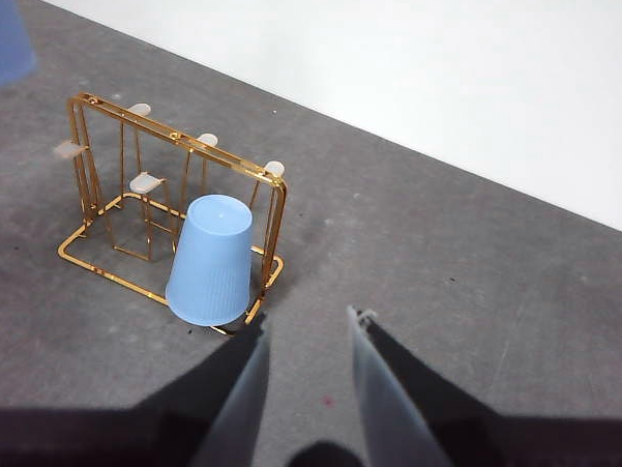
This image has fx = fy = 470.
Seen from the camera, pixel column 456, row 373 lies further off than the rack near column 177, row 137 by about 89 millimetres.
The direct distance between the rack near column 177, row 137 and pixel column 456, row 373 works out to 383 millimetres.
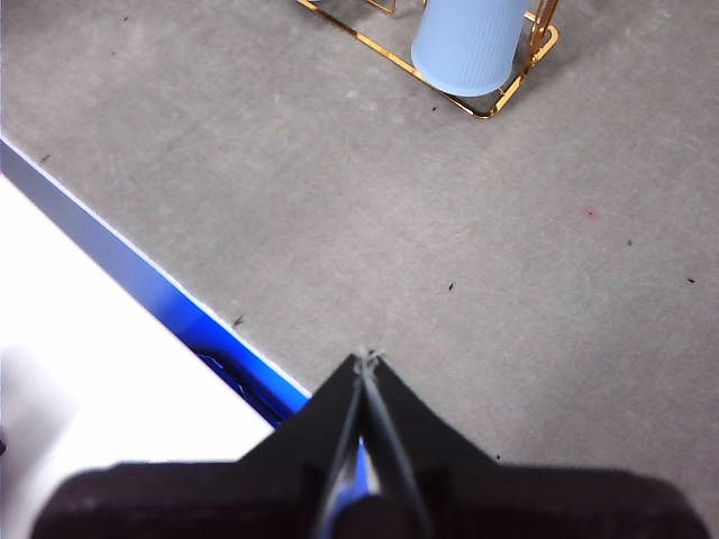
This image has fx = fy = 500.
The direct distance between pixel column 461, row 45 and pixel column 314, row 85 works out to 144 millimetres.
